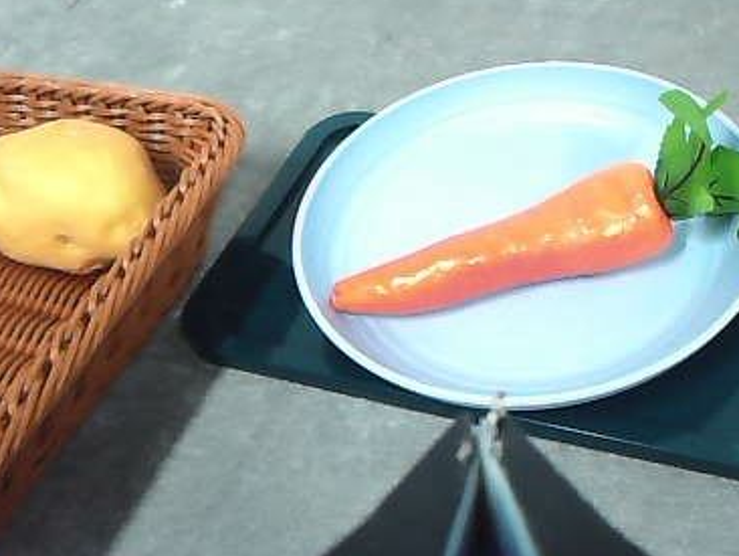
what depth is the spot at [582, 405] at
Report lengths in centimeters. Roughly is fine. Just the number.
33
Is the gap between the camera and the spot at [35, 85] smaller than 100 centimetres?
yes
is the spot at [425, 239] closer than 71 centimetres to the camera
yes
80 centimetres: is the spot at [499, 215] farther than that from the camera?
no
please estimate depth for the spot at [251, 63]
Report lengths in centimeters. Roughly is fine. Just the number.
55
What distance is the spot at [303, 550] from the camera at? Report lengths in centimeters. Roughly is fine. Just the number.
32
